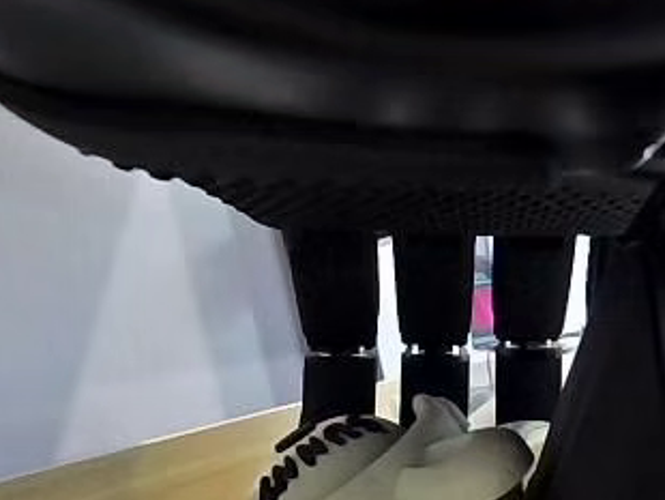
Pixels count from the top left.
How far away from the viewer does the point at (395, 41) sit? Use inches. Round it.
2
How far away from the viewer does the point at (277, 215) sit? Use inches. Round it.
4
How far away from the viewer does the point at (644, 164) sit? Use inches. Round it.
2
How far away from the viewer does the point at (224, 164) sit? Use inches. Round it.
3
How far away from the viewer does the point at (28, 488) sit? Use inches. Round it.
6
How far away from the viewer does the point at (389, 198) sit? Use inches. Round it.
3
